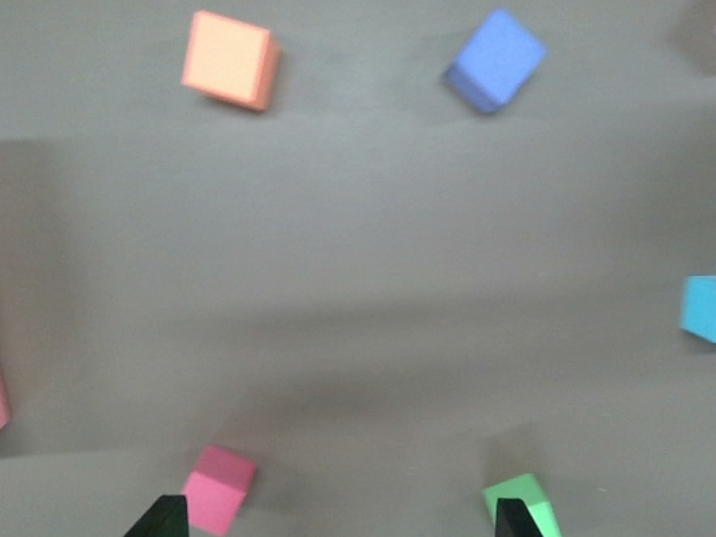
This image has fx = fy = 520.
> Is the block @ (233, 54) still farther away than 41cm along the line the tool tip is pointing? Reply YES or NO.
NO.
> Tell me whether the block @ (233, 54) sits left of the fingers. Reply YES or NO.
YES.
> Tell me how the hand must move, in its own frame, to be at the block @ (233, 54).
11.3cm to the left, 25.7cm up and 30.2cm forward.
